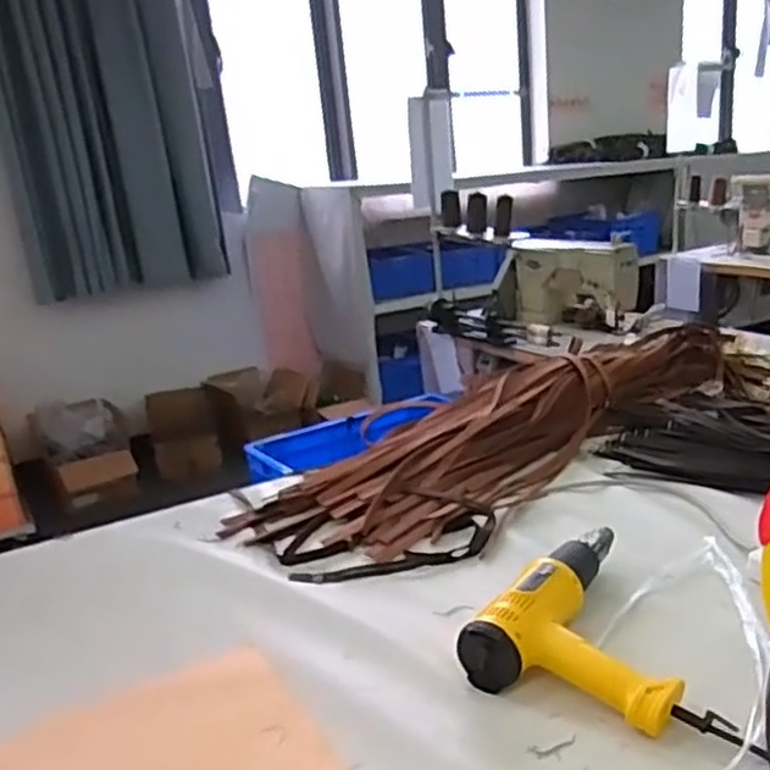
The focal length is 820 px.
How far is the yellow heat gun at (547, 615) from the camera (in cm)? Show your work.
Edge pixels: (563, 542), (656, 737)
True span ≈ 21.8 cm
Apparent span = √((656 - 563)² + (737 - 542)²) = 216 px
Distance = focal length × true span / apparent span = 820 × 21.8 / 216 = 82.8 cm
